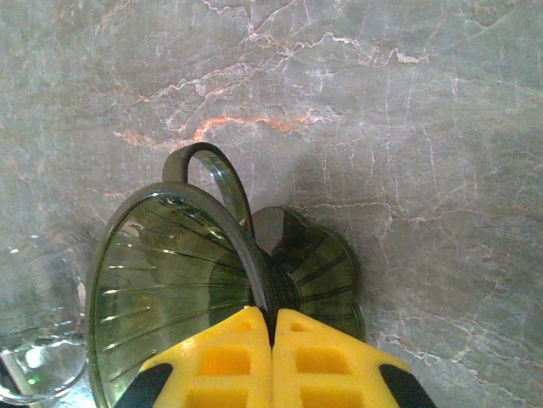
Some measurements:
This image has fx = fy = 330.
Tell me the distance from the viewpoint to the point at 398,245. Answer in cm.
15.1 centimeters.
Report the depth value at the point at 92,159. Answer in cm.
28.8 centimeters.
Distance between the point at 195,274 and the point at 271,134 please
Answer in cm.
8.4 centimeters.
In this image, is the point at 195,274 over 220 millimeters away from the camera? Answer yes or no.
No.
